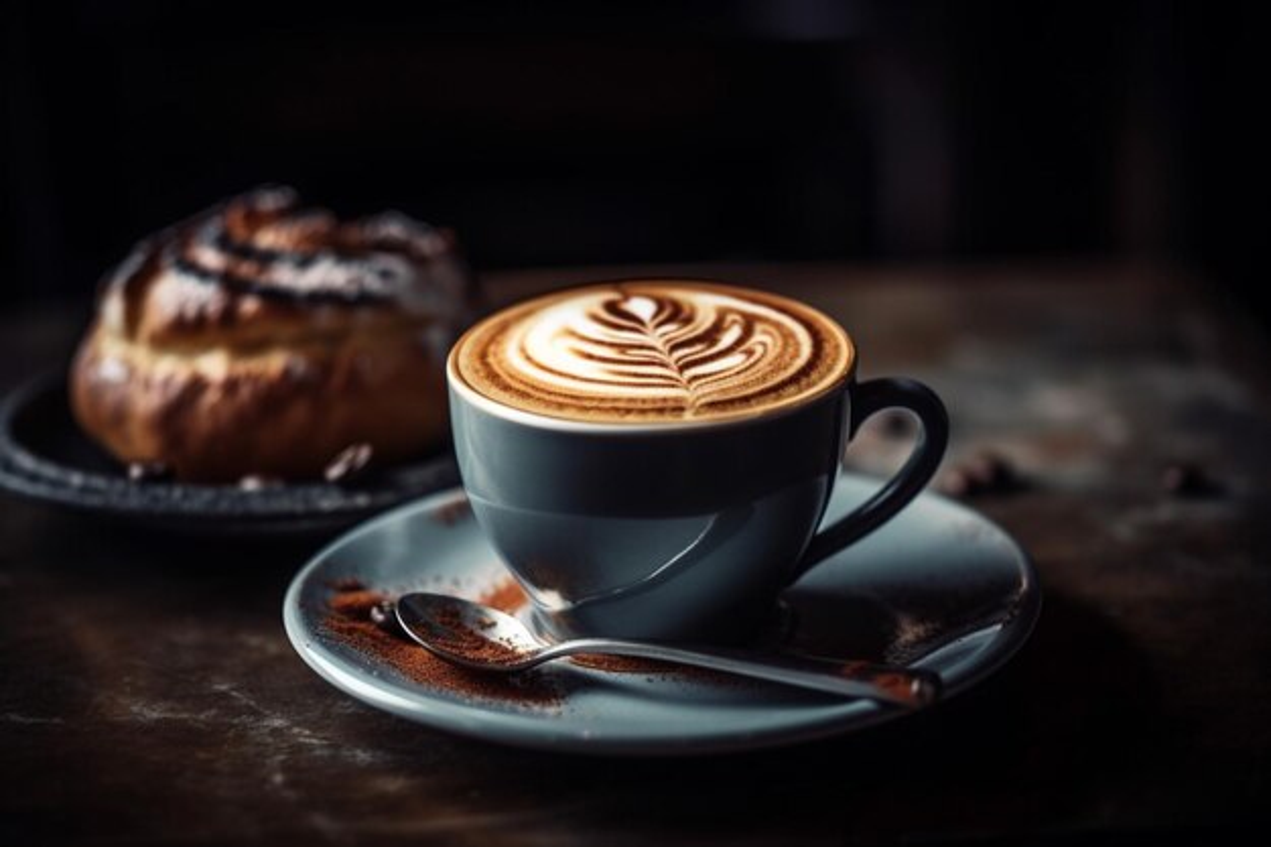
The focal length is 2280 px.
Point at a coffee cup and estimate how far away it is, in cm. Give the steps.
Position in the image: (666, 451)
Endpoints: (459, 455), (943, 451)
Apparent size = √((943 − 459)² + (455 − 451)²) = 484 px
True size ≈ 10.0 cm
Depth = focal length × true size ÷ apparent size = 2280 × 10.0 ÷ 484 = 47.1 cm
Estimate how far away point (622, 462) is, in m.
0.453
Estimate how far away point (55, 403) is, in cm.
66.1
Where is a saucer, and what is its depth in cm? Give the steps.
Position in the image: (618, 711)
Endpoints: (295, 644), (1032, 620)
Apparent size = √((1032 − 295)² + (644 − 620)²) = 737 px
True size ≈ 15.8 cm
Depth = focal length × true size ÷ apparent size = 2280 × 15.8 ÷ 737 = 48.9 cm
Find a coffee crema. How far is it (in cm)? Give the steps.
Position in the image: (654, 354)
Endpoints: (451, 358), (849, 350)
Apparent size = √((849 − 451)² + (358 − 350)²) = 398 px
True size ≈ 8.5 cm
Depth = focal length × true size ÷ apparent size = 2280 × 8.5 ÷ 398 = 48.7 cm
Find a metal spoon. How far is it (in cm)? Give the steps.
Position in the image: (524, 650)
Endpoints: (398, 622), (939, 691)
Apparent size = √((939 − 398)² + (691 − 622)²) = 545 px
True size ≈ 11.4 cm
Depth = focal length × true size ÷ apparent size = 2280 × 11.4 ÷ 545 = 47.7 cm
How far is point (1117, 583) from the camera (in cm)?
54.3
